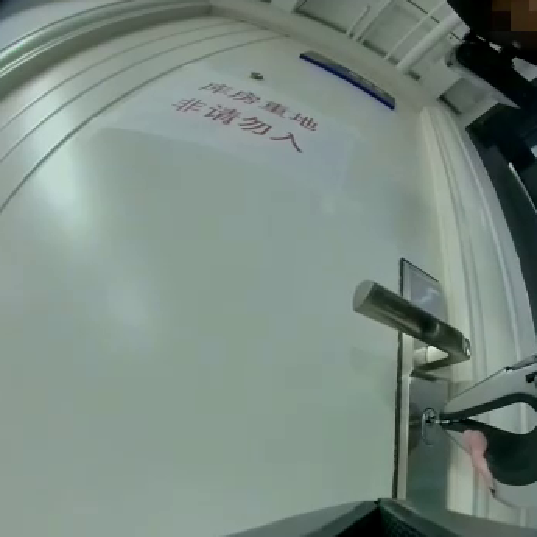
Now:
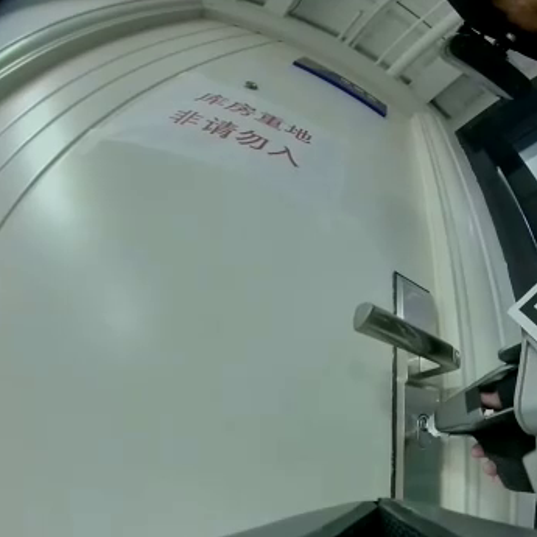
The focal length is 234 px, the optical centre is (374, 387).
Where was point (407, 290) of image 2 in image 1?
[414, 278]
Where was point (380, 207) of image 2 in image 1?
[388, 196]
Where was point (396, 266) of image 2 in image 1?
[403, 253]
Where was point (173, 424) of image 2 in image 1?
[159, 408]
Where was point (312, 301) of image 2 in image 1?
[312, 285]
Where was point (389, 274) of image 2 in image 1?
[397, 261]
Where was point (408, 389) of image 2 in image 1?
[414, 383]
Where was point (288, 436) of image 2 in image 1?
[282, 426]
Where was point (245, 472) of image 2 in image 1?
[233, 463]
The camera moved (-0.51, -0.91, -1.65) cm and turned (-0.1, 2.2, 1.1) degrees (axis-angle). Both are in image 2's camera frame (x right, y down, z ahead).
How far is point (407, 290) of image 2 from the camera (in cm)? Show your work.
Same point in image 1: (414, 278)
Lens distortion: too large to triangulate
Depth by eye ≈ 29.6 cm
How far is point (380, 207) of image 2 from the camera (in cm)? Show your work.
Same point in image 1: (388, 196)
Lens distortion: too large to triangulate
Depth by eye ≈ 30.6 cm
